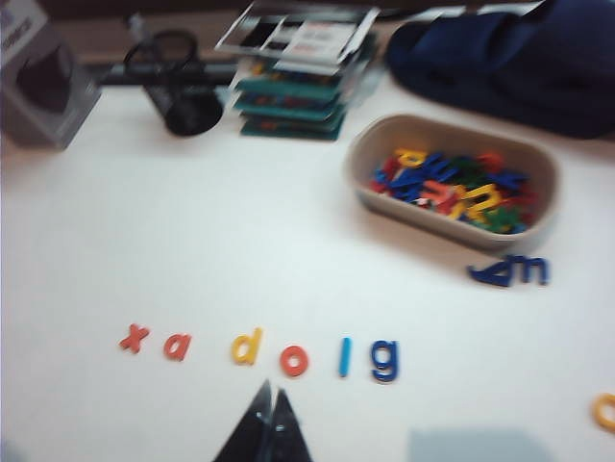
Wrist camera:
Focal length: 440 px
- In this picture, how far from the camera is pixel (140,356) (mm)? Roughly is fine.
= 407
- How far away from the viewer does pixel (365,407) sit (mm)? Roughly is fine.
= 344
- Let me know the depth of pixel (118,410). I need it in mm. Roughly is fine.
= 382
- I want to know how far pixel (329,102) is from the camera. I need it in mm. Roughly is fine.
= 511
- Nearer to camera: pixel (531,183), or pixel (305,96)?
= pixel (531,183)
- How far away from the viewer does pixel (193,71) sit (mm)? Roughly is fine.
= 523
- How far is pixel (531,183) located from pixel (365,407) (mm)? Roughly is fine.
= 254
